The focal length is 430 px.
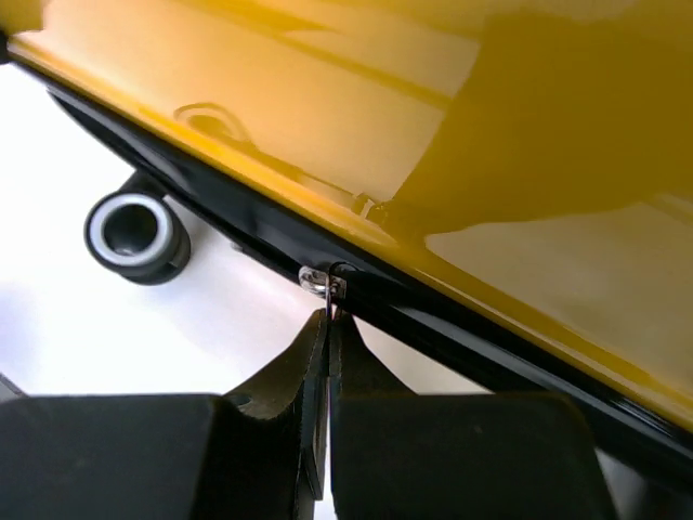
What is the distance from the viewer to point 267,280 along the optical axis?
282 millimetres

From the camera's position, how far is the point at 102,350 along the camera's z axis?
0.965ft

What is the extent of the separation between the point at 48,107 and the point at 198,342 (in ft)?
1.079

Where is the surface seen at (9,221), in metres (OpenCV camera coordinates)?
(-0.301, -0.037, 0.374)

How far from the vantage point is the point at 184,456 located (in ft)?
0.102

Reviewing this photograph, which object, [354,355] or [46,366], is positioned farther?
[46,366]

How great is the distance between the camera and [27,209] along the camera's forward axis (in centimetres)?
37.4

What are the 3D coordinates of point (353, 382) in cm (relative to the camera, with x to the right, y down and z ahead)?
(0.1, 2.3, 8.4)

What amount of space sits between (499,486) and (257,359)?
0.246 metres

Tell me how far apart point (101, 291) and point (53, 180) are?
0.142m

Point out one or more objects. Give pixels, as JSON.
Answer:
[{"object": "black zipper band", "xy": [466, 330]}]

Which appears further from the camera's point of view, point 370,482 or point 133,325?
point 133,325

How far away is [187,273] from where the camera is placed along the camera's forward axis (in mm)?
301

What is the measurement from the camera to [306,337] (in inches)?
4.55

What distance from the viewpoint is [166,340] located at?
0.931 ft

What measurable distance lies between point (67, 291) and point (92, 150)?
138 millimetres

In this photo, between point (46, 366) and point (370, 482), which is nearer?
point (370, 482)

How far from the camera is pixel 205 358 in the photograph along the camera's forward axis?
0.271 metres
